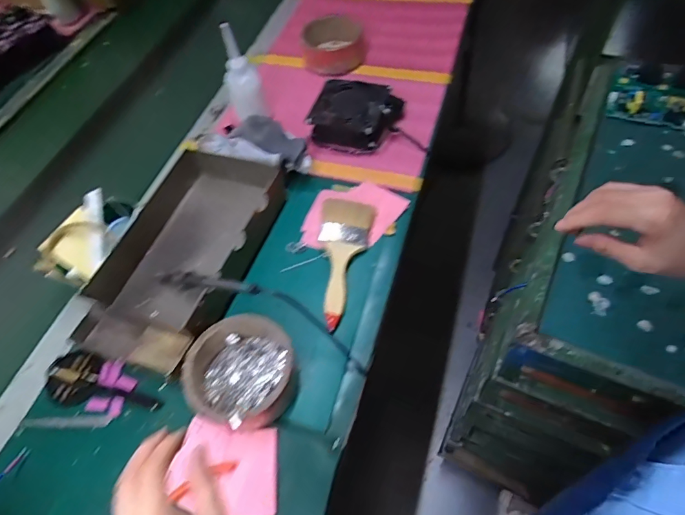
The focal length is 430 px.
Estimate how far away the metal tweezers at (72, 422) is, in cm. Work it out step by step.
Edges: (20, 422), (111, 420)
Real size across the view ≈ 11.1 cm
Apparent size = sqrt((111 - 20)^2 + (422 - 420)^2) = 91 px
Depth = focal length * real size / apparent size = 430 * 11.1 / 91 = 52.5 cm
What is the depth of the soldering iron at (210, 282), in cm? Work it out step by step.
Edges: (158, 279), (259, 286)
Real size across the view ≈ 13.0 cm
Apparent size = sqrt((259 - 158)^2 + (286 - 279)^2) = 101 px
Depth = focal length * real size / apparent size = 430 * 13.0 / 101 = 55.3 cm
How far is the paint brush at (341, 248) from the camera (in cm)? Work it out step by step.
Edges: (361, 202), (329, 331)
Real size across the view ≈ 18.6 cm
Apparent size = sqrt((361 - 329)^2 + (331 - 202)^2) = 133 px
Depth = focal length * real size / apparent size = 430 * 18.6 / 133 = 60.1 cm
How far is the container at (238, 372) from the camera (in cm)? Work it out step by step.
Edges: (238, 314), (238, 430)
Real size across the view ≈ 13.9 cm
Apparent size = 430 - 314 = 116 px
Depth = focal length * real size / apparent size = 430 * 13.9 / 116 = 51.5 cm
